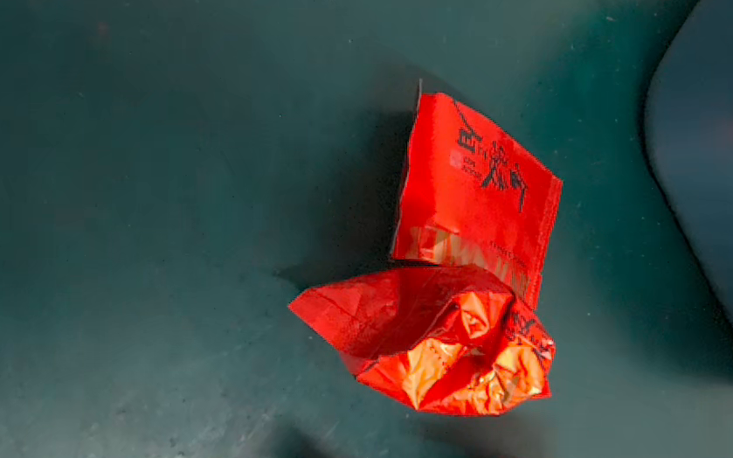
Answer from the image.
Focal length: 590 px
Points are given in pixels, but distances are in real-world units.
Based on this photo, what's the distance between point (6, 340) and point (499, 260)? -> About 6.2 inches
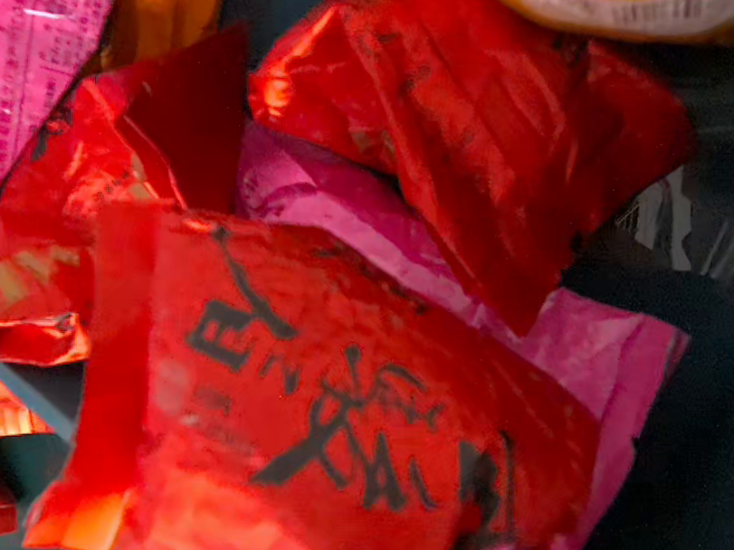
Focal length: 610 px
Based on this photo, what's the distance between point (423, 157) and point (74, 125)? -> About 3.1 inches
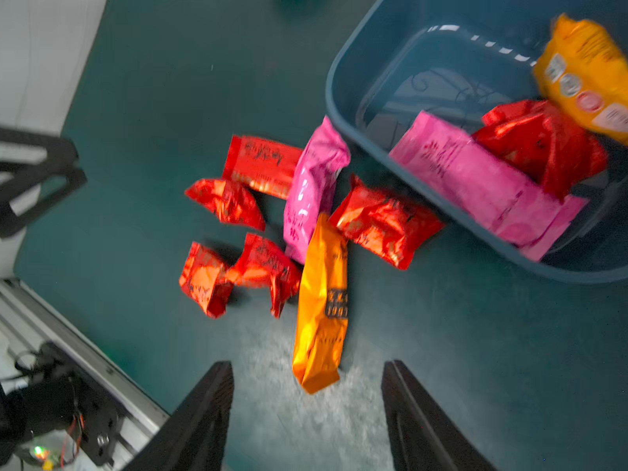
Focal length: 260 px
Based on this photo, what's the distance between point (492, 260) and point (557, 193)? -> About 2.5 inches
